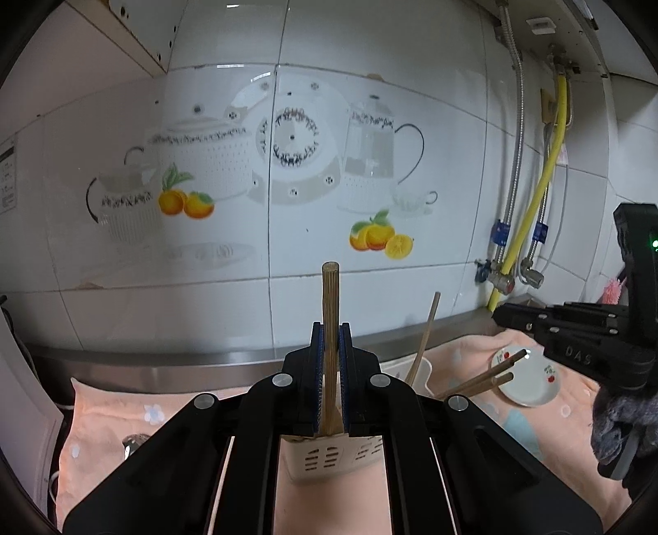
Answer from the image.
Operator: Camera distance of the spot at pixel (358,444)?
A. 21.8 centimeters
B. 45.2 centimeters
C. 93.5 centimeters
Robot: A.
